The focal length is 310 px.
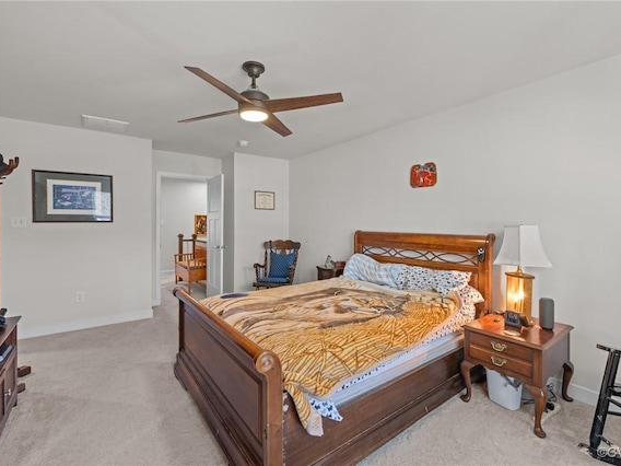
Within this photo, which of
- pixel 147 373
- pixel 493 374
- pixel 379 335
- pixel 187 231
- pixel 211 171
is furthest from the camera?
pixel 187 231

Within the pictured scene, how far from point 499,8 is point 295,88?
1.48 m

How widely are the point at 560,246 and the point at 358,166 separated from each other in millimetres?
2459

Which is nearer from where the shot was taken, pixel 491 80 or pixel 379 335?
pixel 379 335

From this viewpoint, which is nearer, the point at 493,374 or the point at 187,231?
the point at 493,374

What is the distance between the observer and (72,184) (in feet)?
12.9

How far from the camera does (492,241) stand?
9.02ft

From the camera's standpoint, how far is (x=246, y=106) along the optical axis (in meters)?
2.15

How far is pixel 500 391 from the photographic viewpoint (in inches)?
90.1

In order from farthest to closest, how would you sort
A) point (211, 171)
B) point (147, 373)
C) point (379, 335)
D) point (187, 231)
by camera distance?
point (187, 231) → point (211, 171) → point (147, 373) → point (379, 335)

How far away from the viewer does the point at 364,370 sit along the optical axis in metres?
1.69

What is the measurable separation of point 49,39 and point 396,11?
7.18 ft

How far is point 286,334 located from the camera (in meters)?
1.91

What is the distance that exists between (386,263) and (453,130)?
63.0 inches

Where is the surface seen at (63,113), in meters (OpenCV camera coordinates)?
(-2.62, -1.27, 3.34)

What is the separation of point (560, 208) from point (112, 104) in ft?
13.5

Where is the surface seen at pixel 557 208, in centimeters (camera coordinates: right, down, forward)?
(198, -20, 244)

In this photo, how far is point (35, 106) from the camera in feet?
10.4

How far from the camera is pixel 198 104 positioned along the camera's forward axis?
3.04m

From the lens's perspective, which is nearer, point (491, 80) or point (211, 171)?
point (491, 80)

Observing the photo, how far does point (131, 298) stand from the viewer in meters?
4.34

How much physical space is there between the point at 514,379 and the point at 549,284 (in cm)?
86

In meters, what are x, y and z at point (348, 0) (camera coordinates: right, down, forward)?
(0.20, -1.23, 1.64)
